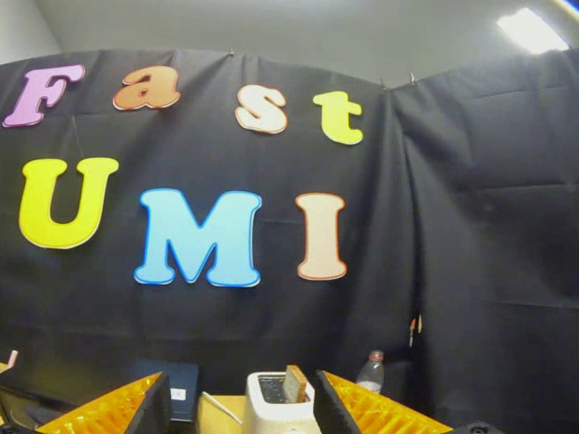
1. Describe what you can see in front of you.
A black cloth backdrop hangs across the scene with large colorful letters on it. Below it, between your two orange gripper fingers, is a white appliance with a brown slice sticking out of the top. A clear bottle stands to the right of it.
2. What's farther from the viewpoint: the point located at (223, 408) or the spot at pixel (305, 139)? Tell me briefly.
the spot at pixel (305, 139)
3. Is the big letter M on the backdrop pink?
No, the letter M is blue.
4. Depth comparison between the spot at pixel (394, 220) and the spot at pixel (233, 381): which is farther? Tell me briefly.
The spot at pixel (394, 220).
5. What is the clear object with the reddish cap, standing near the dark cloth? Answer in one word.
Bottle
